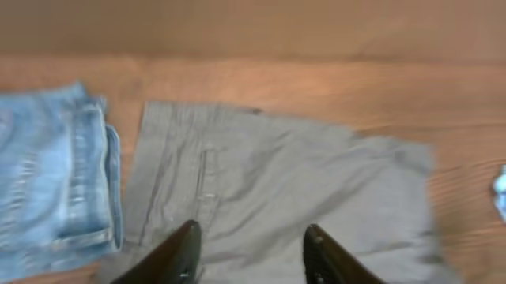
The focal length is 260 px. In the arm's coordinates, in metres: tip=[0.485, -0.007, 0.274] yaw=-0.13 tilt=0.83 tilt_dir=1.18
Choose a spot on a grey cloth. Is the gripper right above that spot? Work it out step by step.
Grey cloth: at (248, 170)
Where the gripper would land: (196, 230)
Error right in the picture ≈ 0.074 m
Error up in the picture ≈ 0.091 m
Picture right, in the arm's axes = (cos(yaw), sin(yaw)) = (cos(-0.13), sin(-0.13)) = (0.992, -0.130)
Picture up, in the arm's axes = (-sin(yaw), cos(yaw)) = (0.130, 0.992)
Move = error right * picture right + error up * picture up = 0.074 * (0.992, -0.130) + 0.091 * (0.130, 0.992) = (0.085, 0.081) m
Target = tip + move = (0.485, -0.007) + (0.085, 0.081) = (0.570, 0.074) m
Length of the move = sqrt(0.085^2 + 0.081^2) = 0.117 m
Lined up (within 0.02 m)? 0.117 >= 0.02, so no
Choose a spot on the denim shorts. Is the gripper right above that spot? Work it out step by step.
Denim shorts: at (60, 214)
Where the gripper would land: (196, 230)
Error right in the picture ≈ -0.142 m
Error up in the picture ≈ 0.014 m
Picture right, in the arm's axes = (cos(yaw), sin(yaw)) = (cos(-0.13), sin(-0.13)) = (0.992, -0.130)
Picture up, in the arm's axes = (-sin(yaw), cos(yaw)) = (0.130, 0.992)
Move = error right * picture right + error up * picture up = -0.142 * (0.992, -0.130) + 0.014 * (0.130, 0.992) = (-0.139, 0.032) m
Target = tip + move = (0.485, -0.007) + (-0.139, 0.032) = (0.346, 0.025) m
Length of the move = sqrt((-0.139)^2 + 0.032^2) = 0.143 m
Lined up (within 0.02 m)? 0.143 >= 0.02, so no
